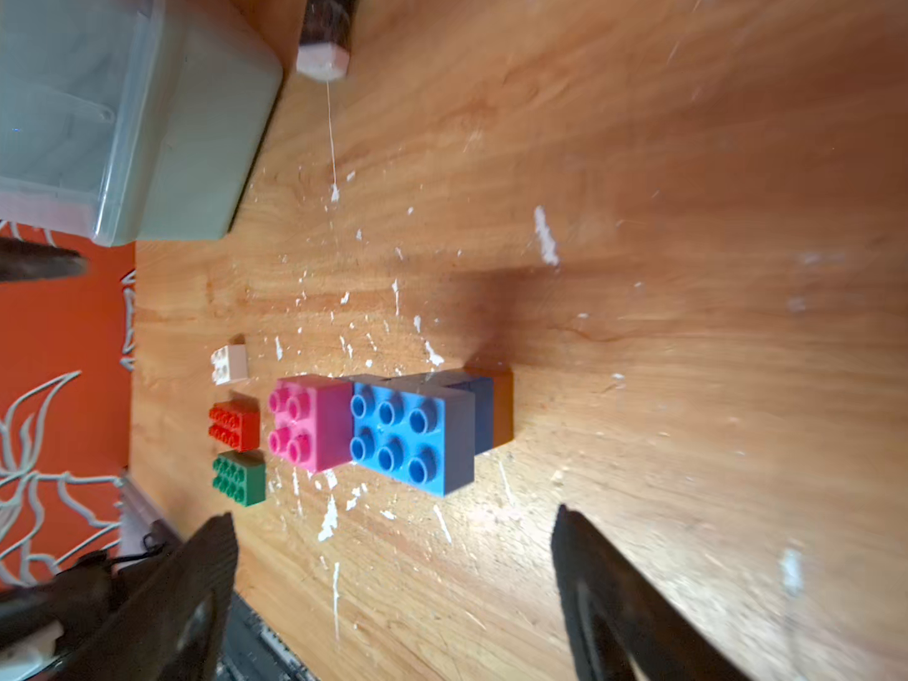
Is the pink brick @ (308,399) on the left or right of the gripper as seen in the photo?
left

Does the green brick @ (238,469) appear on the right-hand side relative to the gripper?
no

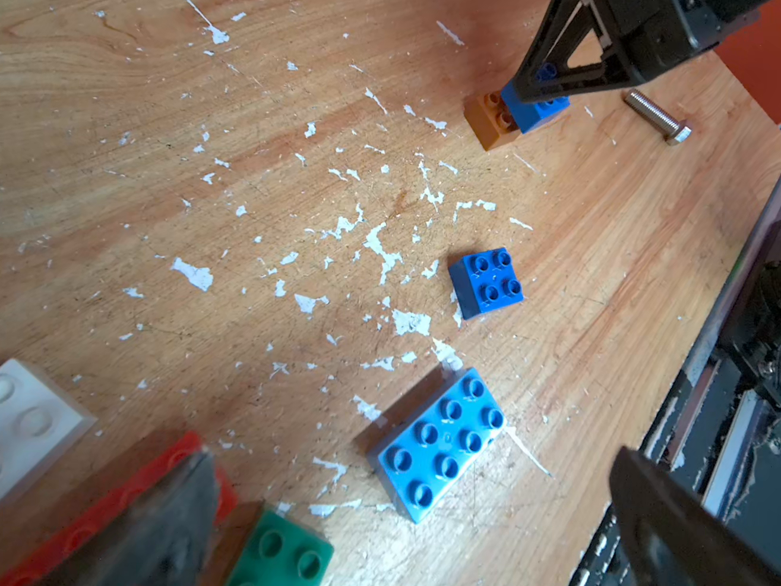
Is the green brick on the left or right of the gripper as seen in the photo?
left

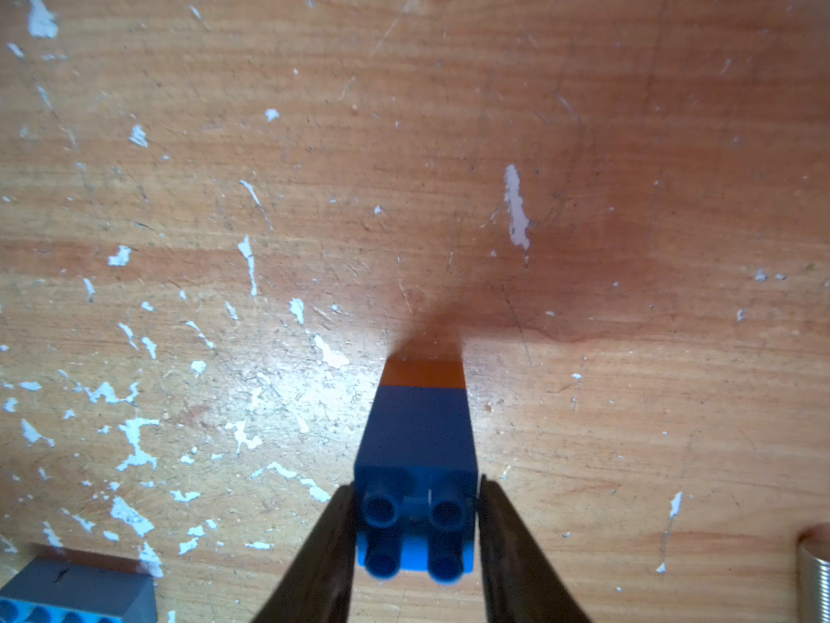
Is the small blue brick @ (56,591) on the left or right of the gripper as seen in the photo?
left

